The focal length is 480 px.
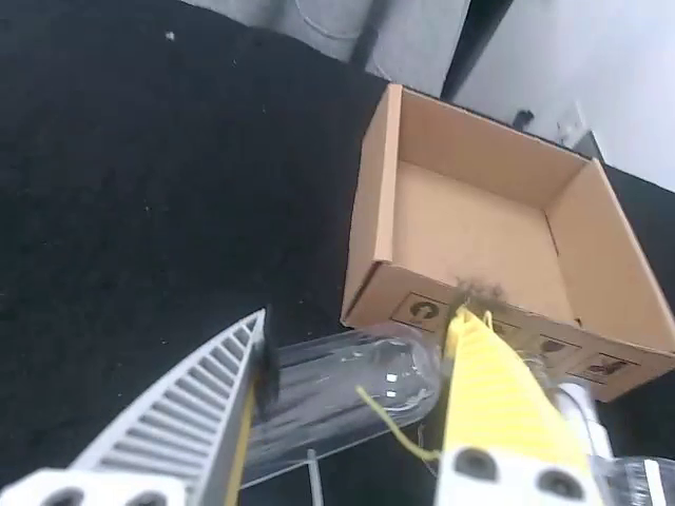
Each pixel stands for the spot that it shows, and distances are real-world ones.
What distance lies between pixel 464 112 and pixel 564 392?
0.17m

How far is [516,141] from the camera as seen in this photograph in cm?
31.4

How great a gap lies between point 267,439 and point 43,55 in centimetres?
27.9

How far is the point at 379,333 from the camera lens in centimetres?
21.5

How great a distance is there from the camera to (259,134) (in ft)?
1.05

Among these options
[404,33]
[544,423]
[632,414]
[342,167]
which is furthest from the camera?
[404,33]

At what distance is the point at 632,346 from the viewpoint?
0.22m

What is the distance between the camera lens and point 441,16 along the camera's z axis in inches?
20.03

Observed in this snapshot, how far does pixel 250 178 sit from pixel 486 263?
0.512 feet

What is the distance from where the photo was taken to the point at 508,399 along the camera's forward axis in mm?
92

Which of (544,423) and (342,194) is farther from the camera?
(342,194)

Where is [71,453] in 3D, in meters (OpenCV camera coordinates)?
(-0.091, 0.074, 0.172)

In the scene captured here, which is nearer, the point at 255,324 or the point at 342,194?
the point at 255,324

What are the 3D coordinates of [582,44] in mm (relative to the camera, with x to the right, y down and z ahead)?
(728, -570, 1360)

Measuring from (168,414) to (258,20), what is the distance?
0.52 metres

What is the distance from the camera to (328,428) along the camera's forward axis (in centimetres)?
18.8

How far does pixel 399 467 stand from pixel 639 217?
1.041ft

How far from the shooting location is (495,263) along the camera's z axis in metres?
0.30

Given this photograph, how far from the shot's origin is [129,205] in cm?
25.0

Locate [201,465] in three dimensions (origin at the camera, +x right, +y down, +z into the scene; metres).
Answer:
(-0.020, 0.036, 0.078)

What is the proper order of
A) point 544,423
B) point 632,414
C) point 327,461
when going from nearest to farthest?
1. point 544,423
2. point 327,461
3. point 632,414

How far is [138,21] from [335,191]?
0.667 feet

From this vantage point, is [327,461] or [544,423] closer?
[544,423]
